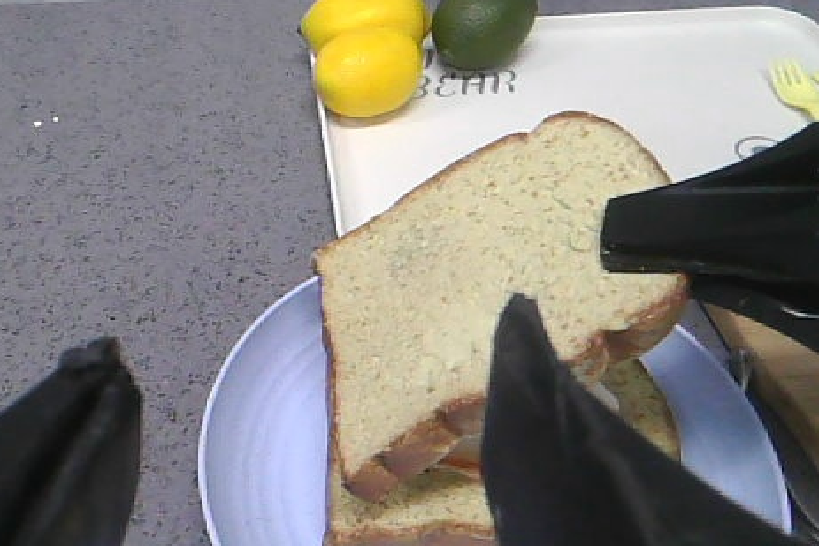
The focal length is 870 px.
Quick one: depth of the yellow lemon at 368,71? 0.538 m.
width of the yellow lemon at 368,71? 0.067 m.
